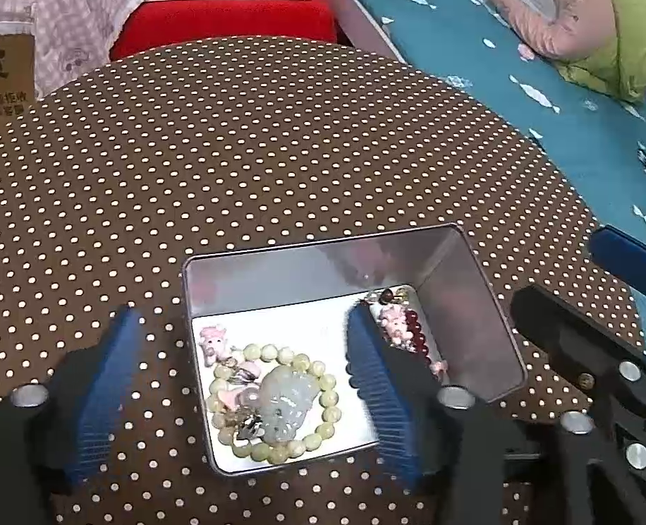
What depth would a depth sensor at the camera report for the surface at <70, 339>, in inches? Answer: 8.4 in.
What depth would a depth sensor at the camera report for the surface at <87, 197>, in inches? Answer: 10.4 in.
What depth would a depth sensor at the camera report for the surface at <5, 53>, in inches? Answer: 26.8 in.
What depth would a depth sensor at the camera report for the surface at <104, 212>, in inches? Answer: 10.2 in.
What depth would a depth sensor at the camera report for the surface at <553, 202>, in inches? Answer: 14.5 in.
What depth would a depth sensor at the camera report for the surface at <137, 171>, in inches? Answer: 11.2 in.
